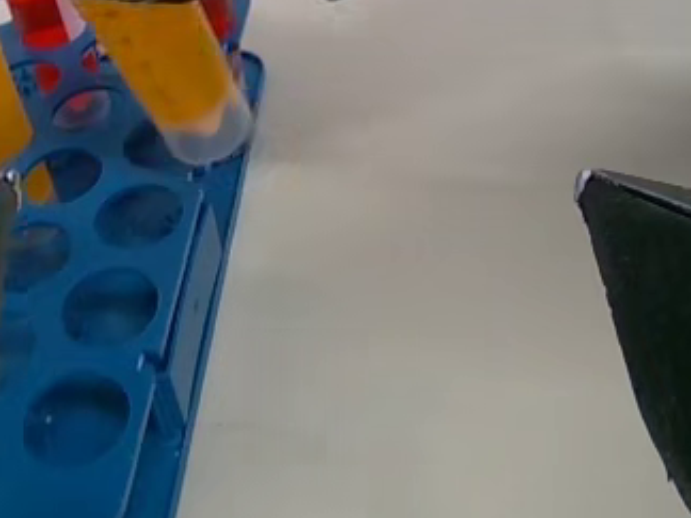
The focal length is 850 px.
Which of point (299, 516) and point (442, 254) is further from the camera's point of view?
point (442, 254)

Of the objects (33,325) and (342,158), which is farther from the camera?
(342,158)

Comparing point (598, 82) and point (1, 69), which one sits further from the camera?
point (598, 82)

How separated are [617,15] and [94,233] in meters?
0.249

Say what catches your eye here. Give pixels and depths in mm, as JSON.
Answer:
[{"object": "yellow-orange tube", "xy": [165, 62], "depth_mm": 228}]

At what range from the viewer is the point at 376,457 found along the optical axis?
0.792 ft

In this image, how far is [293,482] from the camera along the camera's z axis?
0.238 m

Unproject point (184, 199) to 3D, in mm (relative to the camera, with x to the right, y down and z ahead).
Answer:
(-49, -18, 254)

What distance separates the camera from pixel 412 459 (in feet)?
0.789

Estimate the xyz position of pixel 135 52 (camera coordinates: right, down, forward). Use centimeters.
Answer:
(-5.8, -5.7, 22.3)

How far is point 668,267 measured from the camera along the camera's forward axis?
0.292ft

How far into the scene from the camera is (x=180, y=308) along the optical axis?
0.234m

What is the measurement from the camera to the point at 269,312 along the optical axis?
10.85 inches

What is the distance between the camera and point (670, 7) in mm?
373

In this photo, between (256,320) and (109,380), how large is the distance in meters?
0.069

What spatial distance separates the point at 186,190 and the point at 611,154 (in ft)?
0.512

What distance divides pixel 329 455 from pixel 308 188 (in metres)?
0.106

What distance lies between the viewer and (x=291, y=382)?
258 mm
